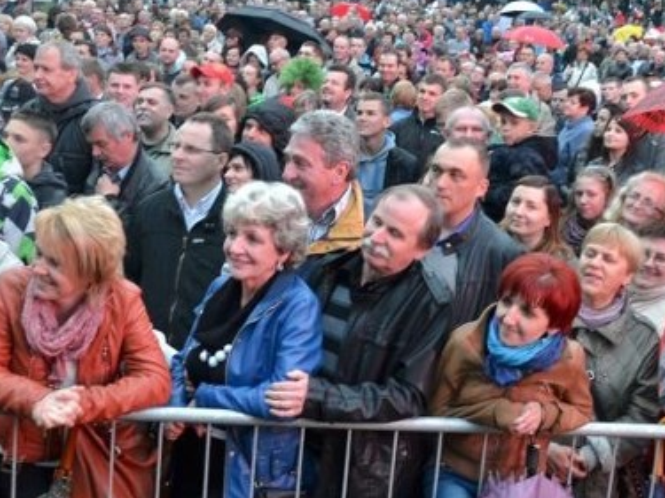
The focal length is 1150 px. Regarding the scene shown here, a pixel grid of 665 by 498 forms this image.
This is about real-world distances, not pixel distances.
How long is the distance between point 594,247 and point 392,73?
24.4 feet

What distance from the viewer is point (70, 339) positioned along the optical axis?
3.65 metres

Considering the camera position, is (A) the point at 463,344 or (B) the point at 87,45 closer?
(A) the point at 463,344

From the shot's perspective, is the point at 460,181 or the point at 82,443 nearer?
the point at 82,443

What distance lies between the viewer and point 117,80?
26.1 ft

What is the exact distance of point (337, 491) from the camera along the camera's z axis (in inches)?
149

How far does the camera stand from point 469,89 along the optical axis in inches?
433

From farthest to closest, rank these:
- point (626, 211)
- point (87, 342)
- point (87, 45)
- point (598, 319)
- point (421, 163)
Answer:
point (87, 45) > point (421, 163) > point (626, 211) > point (598, 319) > point (87, 342)

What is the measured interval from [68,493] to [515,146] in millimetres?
4724

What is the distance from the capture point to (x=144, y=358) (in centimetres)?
373

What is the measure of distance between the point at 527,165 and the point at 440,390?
3.83 meters

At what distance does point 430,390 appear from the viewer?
3.86 meters

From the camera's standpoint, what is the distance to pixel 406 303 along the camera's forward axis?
3779 millimetres

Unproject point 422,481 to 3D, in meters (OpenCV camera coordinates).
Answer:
(0.32, 0.81, 4.00)

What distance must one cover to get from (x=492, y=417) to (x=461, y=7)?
43377mm

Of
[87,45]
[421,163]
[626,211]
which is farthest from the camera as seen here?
[87,45]

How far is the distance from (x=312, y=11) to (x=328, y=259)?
95.8 feet

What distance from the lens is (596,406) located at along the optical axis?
427cm

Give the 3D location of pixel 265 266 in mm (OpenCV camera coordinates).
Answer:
(-218, 58, 3760)

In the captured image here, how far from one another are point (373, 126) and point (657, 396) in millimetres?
3990

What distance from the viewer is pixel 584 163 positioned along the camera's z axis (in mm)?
8806

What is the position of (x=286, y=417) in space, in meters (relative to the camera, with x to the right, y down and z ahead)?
(-0.14, 0.53, 3.61)

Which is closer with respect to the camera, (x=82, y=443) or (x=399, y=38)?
(x=82, y=443)
